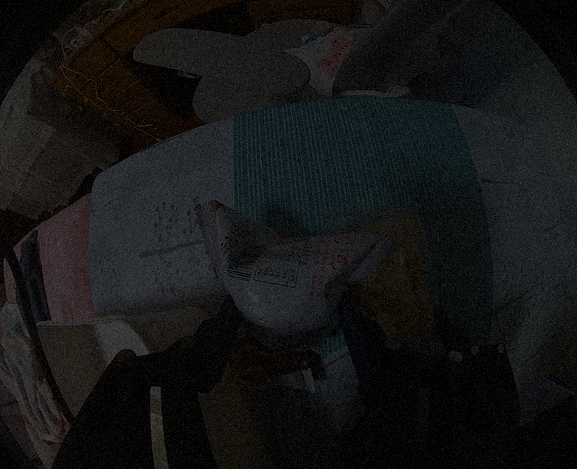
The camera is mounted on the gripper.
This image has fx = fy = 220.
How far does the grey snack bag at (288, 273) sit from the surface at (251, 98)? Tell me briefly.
Straight line: 44.3 centimeters.
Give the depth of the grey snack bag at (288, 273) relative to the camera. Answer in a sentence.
It's about 10.8 centimeters away.
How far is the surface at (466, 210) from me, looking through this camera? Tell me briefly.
Looks like 15.6 centimeters.
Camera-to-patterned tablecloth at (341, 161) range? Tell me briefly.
Maybe 17.2 centimeters.
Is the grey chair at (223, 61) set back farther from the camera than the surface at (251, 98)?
no
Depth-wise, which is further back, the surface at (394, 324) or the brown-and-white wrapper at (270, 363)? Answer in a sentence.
That would be the brown-and-white wrapper at (270, 363).
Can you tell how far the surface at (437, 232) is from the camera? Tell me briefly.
Looks like 15.9 centimeters.
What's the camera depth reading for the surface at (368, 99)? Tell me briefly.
About 17.2 centimeters from the camera.
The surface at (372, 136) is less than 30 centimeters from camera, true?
yes
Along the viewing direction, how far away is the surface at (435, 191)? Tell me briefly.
About 16.1 centimeters from the camera.
